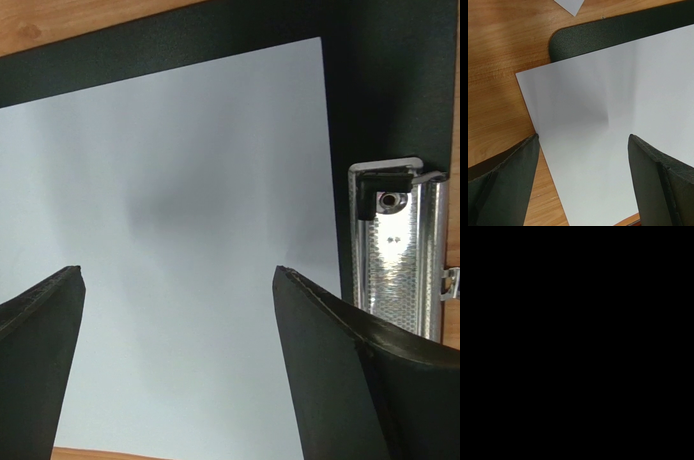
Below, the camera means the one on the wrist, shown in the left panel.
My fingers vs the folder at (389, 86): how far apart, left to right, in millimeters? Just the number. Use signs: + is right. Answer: 66
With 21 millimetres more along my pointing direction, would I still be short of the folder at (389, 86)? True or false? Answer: True.
